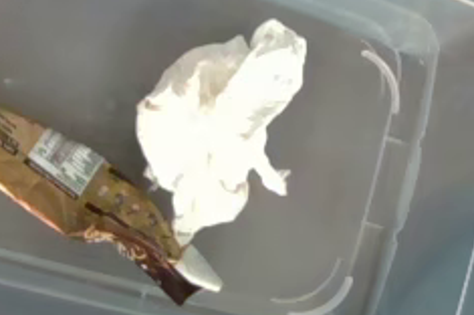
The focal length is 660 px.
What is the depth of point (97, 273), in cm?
32.3
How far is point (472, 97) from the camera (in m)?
0.313
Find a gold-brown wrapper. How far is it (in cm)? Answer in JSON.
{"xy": [49, 172], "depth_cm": 29.9}
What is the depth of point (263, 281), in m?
0.342
